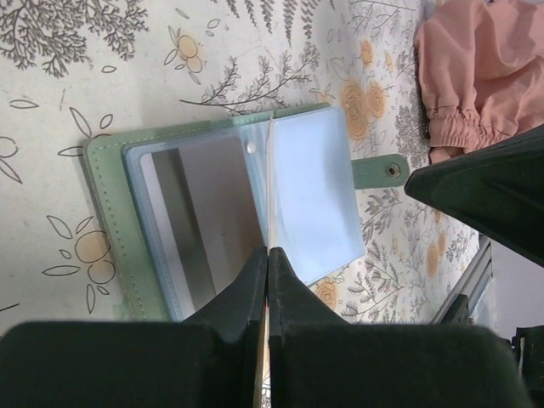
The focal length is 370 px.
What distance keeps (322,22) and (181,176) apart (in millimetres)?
165

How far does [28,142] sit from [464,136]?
0.374 m

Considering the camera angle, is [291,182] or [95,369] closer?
[95,369]

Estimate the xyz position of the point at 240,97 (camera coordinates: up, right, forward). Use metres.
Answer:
(0.054, -0.016, 0.186)

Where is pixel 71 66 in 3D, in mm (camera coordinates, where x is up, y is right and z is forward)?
(47, -69, 126)

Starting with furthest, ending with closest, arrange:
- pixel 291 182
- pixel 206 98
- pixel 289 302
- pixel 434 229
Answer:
pixel 434 229 → pixel 291 182 → pixel 206 98 → pixel 289 302

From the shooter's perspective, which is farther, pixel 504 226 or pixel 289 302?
pixel 504 226

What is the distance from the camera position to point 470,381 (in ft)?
0.099

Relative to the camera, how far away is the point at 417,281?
0.372 meters

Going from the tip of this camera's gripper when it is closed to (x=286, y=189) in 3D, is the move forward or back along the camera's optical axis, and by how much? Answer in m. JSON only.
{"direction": "forward", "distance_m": 0.046}

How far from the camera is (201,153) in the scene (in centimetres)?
15.5

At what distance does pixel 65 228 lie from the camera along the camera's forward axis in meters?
0.123

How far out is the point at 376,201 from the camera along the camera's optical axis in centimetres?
30.5

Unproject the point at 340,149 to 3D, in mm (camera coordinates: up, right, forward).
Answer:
(33, 41, 218)

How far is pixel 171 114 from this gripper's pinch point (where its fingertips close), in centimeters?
7.2

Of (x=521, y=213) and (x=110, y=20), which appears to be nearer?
(x=110, y=20)

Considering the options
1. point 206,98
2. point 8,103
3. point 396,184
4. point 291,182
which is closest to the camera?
point 8,103

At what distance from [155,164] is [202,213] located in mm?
29

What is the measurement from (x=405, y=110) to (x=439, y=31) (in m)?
0.096

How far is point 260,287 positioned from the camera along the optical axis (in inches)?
3.90

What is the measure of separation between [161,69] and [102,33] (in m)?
0.025

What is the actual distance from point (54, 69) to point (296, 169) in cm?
11.8

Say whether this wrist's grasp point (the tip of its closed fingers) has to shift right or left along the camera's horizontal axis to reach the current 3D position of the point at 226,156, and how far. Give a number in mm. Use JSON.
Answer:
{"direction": "left", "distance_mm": 20}

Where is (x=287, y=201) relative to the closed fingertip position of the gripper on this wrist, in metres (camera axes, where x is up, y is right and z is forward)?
(0.022, 0.009, 0.047)

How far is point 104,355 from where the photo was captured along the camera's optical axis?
0.032m

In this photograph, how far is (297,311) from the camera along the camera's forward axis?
0.269 feet

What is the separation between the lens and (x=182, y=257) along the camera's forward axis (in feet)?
0.478
